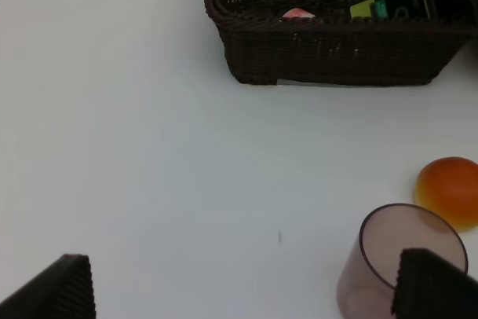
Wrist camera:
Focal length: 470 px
### Are my fingertips within 40 centimeters of the translucent cup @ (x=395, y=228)?
yes

### Tell me the sideways offset of the dark basket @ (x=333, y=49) relative to the end effector. No need to be exact.
11 centimeters to the right, approximately.

### Is the dark basket still farther away than 27 centimeters along the line the tool tip is pointing?
yes

